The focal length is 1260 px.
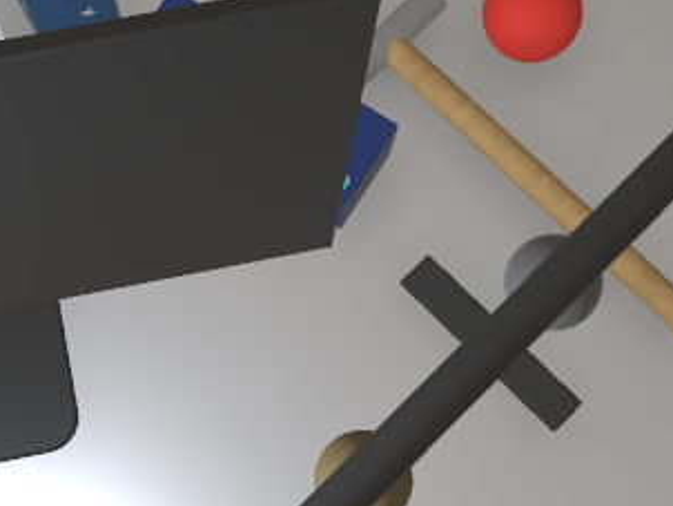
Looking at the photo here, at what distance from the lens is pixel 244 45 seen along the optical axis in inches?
18.75

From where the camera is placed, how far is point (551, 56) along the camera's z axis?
0.981 m

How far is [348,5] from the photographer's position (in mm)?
462

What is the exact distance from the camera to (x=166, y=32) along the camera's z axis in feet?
1.475

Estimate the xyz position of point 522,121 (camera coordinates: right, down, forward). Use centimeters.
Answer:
(14.6, -10.3, 100.2)

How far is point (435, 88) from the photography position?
978 mm

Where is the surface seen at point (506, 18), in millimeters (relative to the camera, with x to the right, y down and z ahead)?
(127, -175, 958)

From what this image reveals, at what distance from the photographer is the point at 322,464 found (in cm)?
49.6

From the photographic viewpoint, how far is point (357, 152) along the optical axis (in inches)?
36.11

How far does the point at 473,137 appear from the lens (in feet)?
3.202

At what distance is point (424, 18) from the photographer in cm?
99.4
